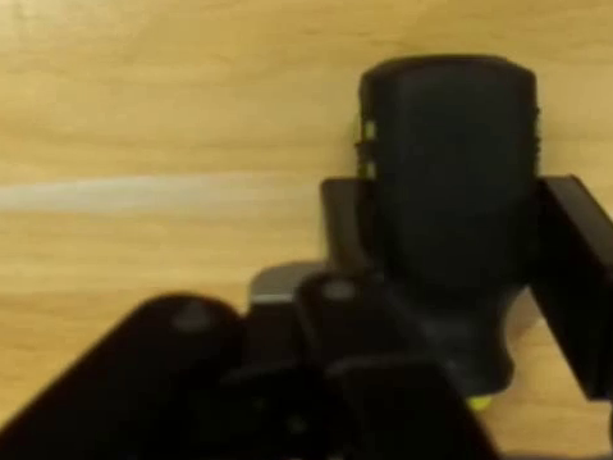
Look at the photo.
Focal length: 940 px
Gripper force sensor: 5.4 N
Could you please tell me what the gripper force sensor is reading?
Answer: 5.4 N
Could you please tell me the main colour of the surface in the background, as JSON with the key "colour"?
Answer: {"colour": "light brown"}
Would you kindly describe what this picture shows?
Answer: A blurry close-up shows a dark, rounded object between the black jaws of a gripper, above a light wood-grain surface.
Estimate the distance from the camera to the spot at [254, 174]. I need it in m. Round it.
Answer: Approximately 0.20 m.
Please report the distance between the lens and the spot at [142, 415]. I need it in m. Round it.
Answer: Approximately 0.10 m.
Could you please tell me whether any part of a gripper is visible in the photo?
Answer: Yes, it is.
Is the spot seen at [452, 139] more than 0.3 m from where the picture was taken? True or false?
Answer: False.
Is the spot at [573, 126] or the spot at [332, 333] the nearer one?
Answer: The spot at [332, 333].
